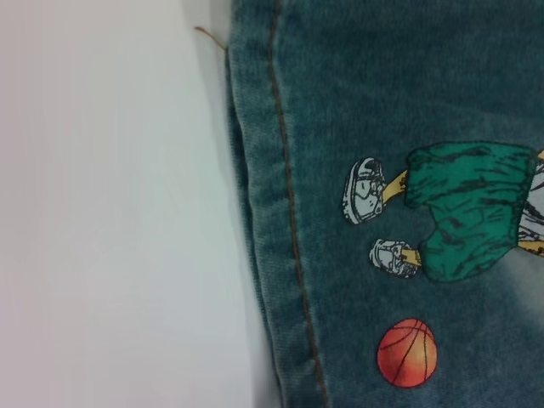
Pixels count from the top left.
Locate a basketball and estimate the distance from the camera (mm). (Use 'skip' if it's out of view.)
(x=407, y=352), 204 mm
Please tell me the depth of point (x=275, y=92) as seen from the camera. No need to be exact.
178 mm
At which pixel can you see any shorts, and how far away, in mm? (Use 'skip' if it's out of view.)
(x=285, y=213), 184 mm
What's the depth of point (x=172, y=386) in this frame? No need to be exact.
177 mm
